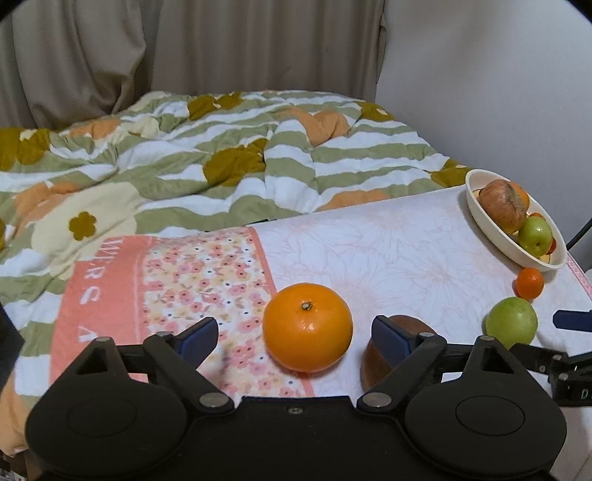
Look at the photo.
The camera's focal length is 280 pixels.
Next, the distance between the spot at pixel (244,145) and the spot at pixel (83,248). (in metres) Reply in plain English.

Taking depth into account, the spot at pixel (244,145) and the spot at pixel (83,248) are 0.482m apart.

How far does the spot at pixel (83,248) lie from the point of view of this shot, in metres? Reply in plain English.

The camera is separated from the spot at pixel (83,248) by 0.437m.

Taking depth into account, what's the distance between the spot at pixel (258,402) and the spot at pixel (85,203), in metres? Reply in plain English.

Between the spot at pixel (258,402) and the spot at pixel (85,203), the distance is 0.617m.

